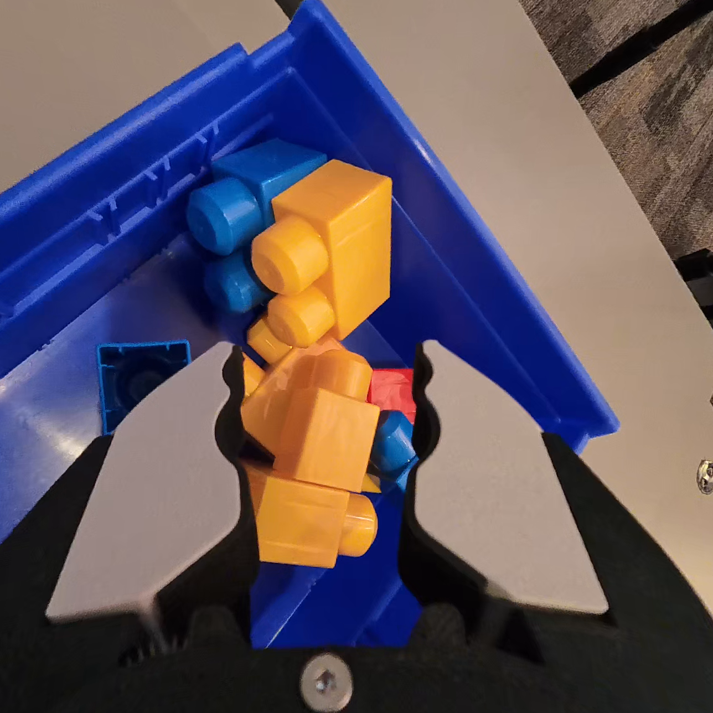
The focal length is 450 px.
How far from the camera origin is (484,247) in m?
0.182

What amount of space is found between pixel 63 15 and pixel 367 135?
163mm

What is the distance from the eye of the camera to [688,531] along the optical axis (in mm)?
457

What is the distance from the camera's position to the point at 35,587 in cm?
6.0

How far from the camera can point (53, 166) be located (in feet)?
0.374

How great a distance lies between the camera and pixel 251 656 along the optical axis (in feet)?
0.166

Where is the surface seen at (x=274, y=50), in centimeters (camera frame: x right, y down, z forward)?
(-2.9, -10.4, 15.5)

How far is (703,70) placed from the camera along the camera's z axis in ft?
6.119

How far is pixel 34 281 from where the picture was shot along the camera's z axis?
145 millimetres

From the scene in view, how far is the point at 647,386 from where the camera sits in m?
0.393

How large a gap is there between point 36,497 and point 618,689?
8.62 inches

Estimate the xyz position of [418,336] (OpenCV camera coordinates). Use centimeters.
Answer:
(3.3, -1.0, 24.9)

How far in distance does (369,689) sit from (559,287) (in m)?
0.350

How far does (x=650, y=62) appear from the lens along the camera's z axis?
1704 millimetres

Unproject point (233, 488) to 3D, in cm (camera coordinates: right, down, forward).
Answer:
(-2.2, 2.4, 7.8)
